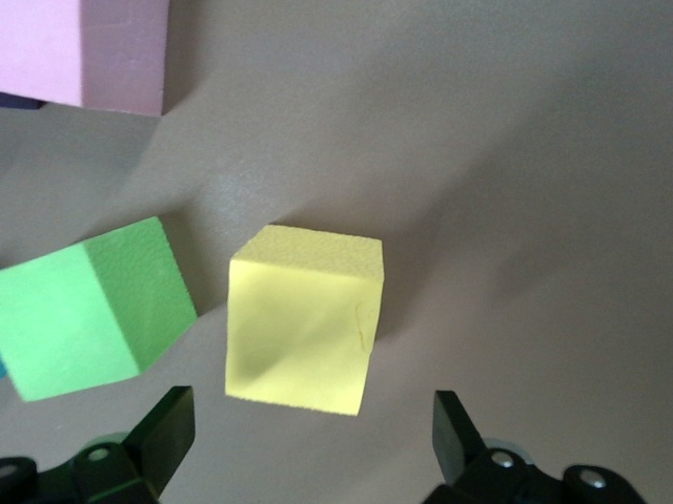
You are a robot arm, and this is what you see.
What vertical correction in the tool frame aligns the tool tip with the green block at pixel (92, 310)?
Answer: up: 0.040 metres
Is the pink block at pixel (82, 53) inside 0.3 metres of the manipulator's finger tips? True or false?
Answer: true
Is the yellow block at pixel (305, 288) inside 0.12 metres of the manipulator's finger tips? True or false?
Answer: true
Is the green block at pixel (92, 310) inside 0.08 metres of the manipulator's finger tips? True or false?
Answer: false
